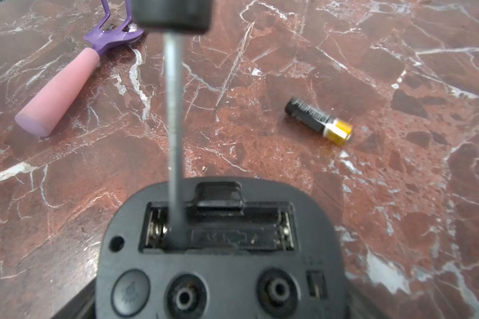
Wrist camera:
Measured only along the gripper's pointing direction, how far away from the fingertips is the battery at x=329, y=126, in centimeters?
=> 8.1 centimetres
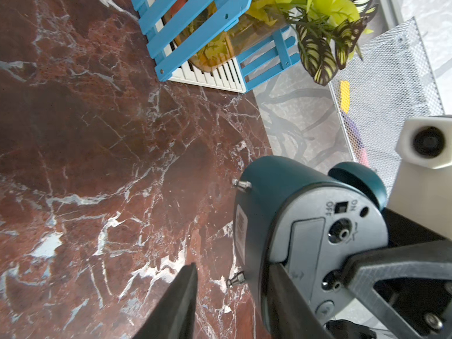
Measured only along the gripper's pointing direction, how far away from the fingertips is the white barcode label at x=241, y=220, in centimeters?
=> 2.8 centimetres
